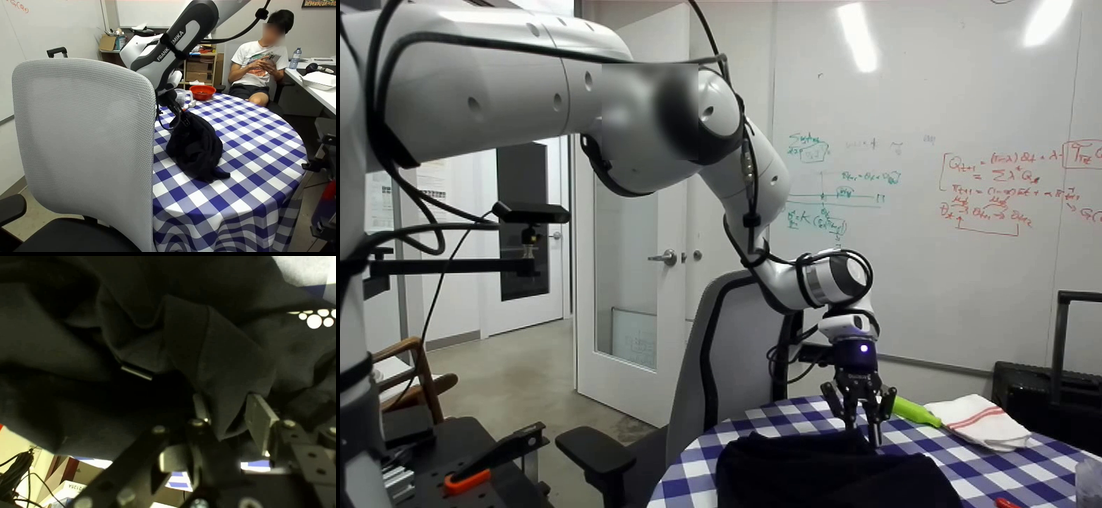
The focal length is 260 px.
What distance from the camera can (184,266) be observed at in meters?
0.15

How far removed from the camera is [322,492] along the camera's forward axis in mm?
74

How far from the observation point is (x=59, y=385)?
0.610 ft

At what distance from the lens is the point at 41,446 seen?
0.17 meters

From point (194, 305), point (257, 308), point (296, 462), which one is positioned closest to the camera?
point (296, 462)

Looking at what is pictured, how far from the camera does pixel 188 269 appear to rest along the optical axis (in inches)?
5.81

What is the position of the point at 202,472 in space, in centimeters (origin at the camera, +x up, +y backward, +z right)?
(-3.3, -9.4, 1.3)

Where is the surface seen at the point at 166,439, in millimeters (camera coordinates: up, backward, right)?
(-25, -113, -1)

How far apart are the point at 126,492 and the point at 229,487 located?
0.111 feet

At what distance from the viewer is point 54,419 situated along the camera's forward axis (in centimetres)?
17.4

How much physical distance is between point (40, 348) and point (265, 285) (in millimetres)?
146

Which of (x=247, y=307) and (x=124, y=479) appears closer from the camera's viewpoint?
(x=124, y=479)

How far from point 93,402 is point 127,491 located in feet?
0.35

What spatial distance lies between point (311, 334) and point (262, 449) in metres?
0.09

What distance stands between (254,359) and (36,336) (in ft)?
0.43

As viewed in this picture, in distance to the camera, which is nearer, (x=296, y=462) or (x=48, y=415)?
(x=296, y=462)

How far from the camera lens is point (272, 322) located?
0.17 metres

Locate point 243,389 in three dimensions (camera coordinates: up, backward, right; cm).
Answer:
(-0.4, -14.8, 4.4)

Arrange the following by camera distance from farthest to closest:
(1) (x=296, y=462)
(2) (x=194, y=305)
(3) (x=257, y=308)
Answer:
(3) (x=257, y=308) → (2) (x=194, y=305) → (1) (x=296, y=462)

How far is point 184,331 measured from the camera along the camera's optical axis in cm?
13.7

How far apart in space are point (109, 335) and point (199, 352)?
0.173ft

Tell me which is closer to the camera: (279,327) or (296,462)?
(296,462)

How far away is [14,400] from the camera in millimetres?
170
